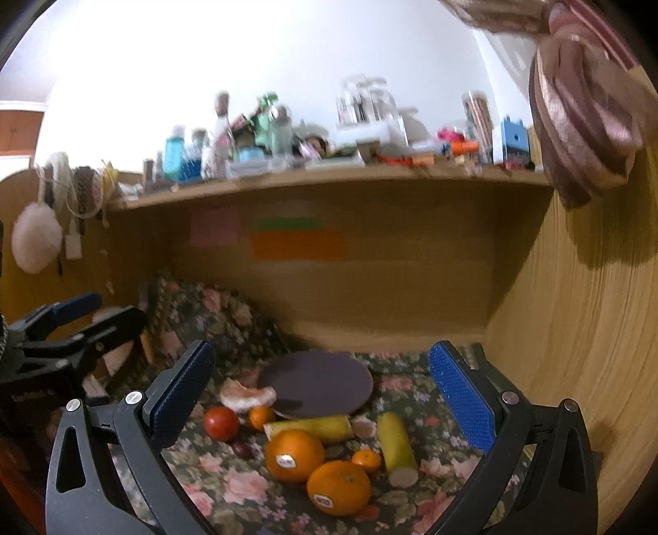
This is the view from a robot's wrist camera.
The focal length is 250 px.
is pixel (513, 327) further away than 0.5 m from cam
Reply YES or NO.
NO
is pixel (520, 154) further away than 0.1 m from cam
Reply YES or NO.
YES
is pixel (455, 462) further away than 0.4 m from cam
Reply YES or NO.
NO
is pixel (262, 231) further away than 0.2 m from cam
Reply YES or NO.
YES
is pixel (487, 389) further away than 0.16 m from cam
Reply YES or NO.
NO
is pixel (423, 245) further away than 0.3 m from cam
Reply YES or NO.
YES
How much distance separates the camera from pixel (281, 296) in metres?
Somewhere near 0.556 m.
